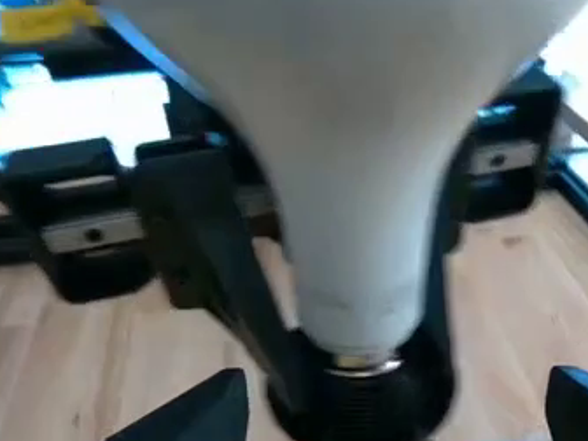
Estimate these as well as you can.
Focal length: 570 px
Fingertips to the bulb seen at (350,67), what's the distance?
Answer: around 2.3 in
